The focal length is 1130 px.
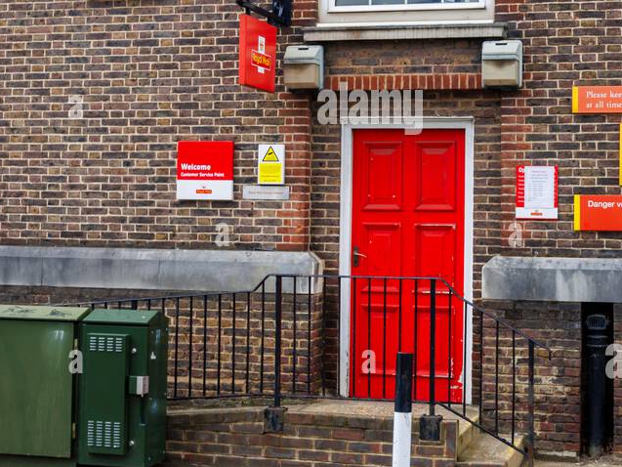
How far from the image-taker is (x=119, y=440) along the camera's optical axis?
8.07m

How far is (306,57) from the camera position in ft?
30.5

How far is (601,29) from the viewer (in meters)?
8.86

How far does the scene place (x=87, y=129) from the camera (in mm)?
10085

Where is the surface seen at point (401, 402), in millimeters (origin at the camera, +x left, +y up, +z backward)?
(-461, -849, -5772)

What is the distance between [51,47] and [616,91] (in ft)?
16.3

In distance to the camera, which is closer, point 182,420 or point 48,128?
point 182,420

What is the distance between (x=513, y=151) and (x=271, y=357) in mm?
2618

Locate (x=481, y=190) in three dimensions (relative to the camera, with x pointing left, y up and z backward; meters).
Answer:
(-1.41, 0.36, -9.26)

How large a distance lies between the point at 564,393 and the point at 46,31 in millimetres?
5504

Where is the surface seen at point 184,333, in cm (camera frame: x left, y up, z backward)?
(107, -84, -972)

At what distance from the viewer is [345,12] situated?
31.3 feet

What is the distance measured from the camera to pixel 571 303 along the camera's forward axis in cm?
886

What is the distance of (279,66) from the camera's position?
951 centimetres

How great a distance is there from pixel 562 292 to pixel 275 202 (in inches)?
98.1

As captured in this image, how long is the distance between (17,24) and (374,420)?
4.98 meters

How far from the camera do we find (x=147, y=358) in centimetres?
812

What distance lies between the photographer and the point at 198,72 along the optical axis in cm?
977

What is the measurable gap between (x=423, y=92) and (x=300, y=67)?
3.44 ft
